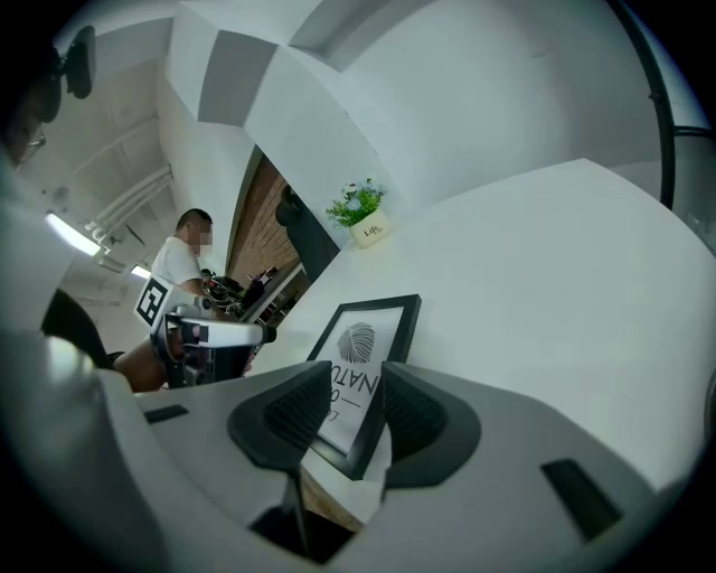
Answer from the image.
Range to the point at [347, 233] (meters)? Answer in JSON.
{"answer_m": 0.719}

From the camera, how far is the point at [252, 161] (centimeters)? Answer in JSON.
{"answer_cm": 77.5}

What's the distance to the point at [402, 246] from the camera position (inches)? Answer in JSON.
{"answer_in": 15.0}

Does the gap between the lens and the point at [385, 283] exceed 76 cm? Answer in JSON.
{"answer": false}

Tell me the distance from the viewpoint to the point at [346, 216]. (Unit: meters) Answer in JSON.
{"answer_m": 0.454}

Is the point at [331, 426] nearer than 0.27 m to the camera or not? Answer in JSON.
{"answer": true}

